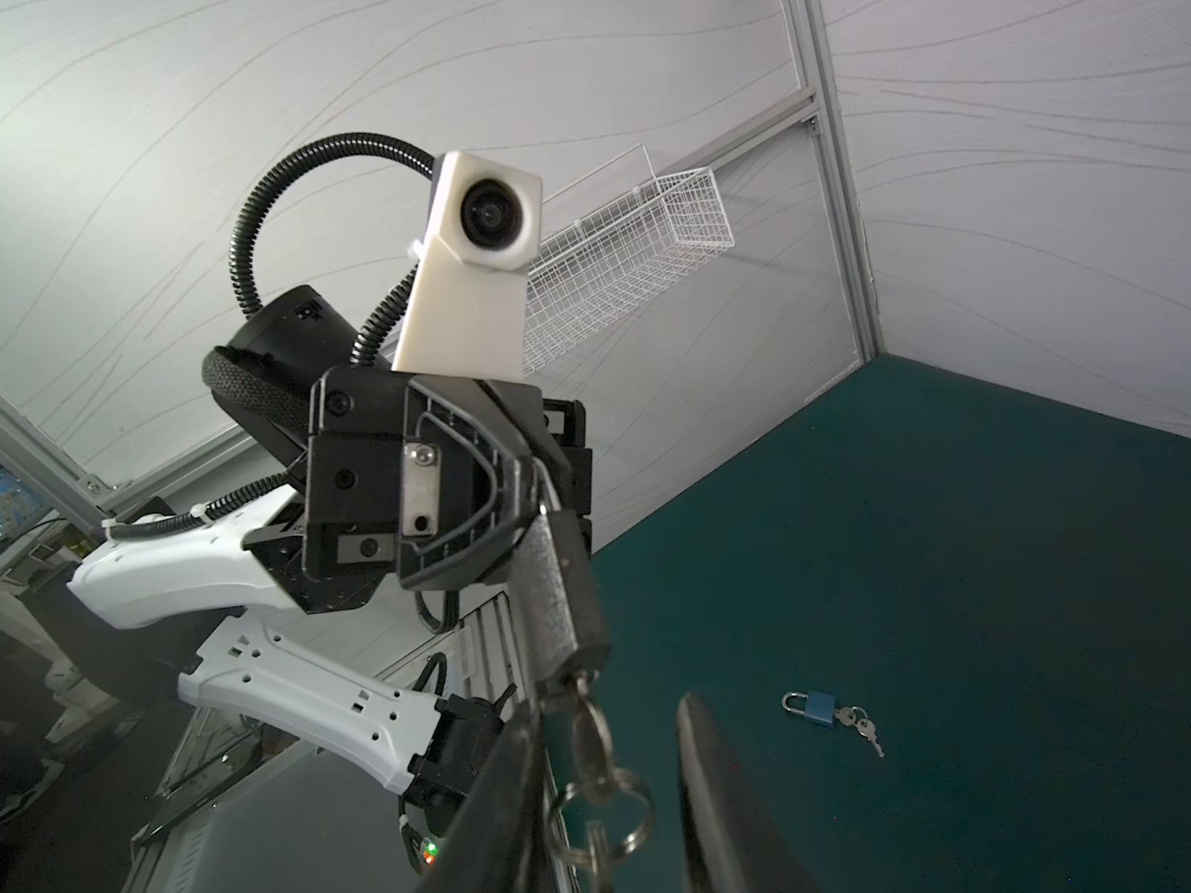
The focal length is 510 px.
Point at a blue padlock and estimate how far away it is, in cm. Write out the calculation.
Pixel: (818, 706)
Endpoints: (781, 700), (835, 711)
Apparent span = sqrt((835 - 781)^2 + (711 - 700)^2) = 55 px
Physical span: about 4.8 cm
Distance = focal length * physical span / apparent span = 510 * 4.8 / 55 = 44.5 cm
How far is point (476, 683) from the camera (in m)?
0.678
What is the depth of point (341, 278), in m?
0.597
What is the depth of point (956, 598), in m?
0.494
